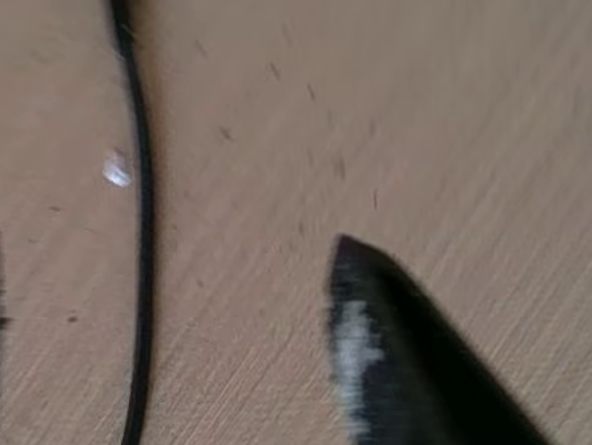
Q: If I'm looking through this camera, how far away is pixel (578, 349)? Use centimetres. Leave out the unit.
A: 28.7
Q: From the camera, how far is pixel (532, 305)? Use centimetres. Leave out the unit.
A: 28.7
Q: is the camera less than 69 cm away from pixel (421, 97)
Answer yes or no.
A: yes
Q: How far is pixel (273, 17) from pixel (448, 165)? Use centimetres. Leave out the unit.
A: 7.3
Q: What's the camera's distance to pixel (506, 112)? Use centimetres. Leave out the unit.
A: 29.3
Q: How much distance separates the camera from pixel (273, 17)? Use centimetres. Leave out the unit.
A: 28.9
